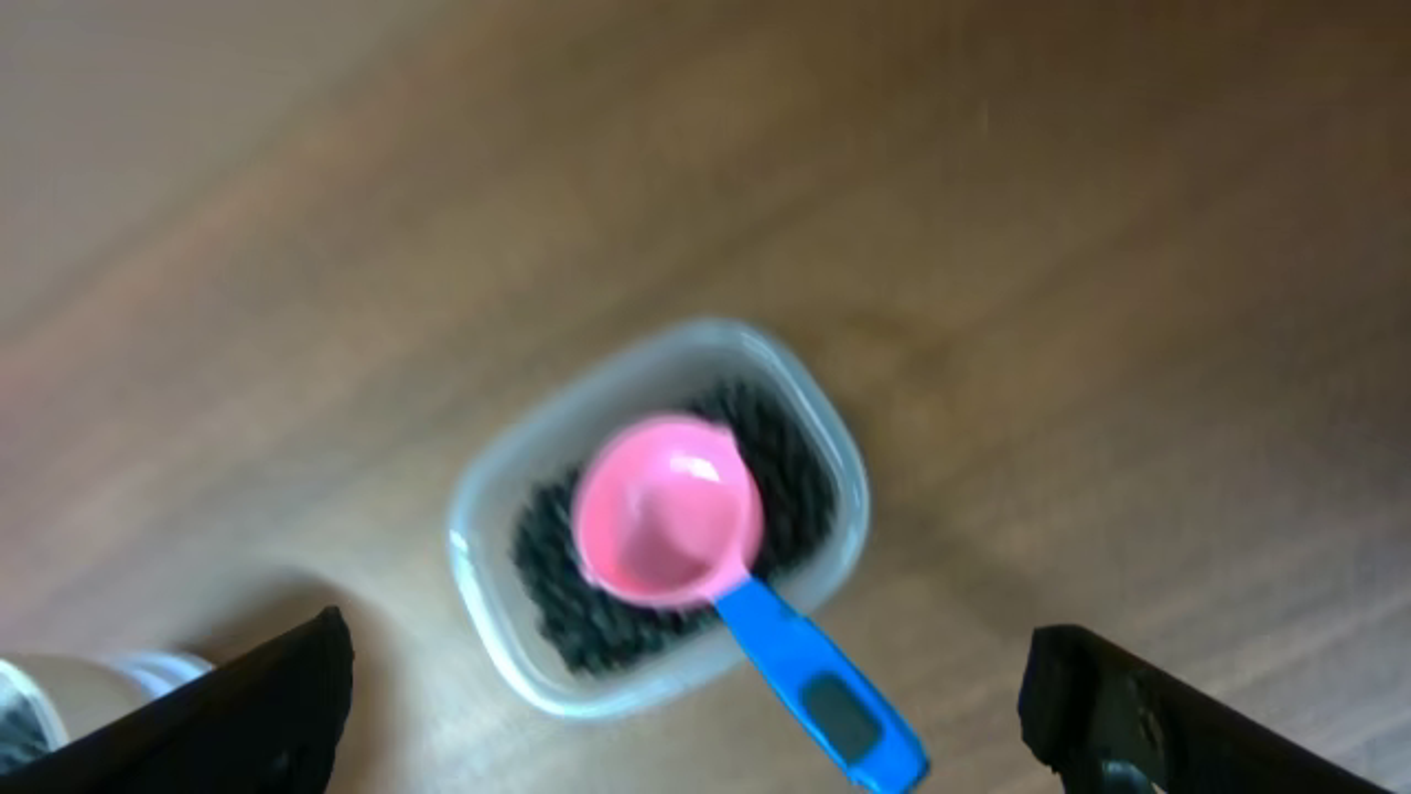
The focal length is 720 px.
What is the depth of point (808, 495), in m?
0.297
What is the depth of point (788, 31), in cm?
38.2
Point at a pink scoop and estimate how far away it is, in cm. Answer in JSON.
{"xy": [669, 517], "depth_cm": 29.2}
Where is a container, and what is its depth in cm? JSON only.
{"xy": [708, 351], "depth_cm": 28.6}
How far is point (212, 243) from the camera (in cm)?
45.6
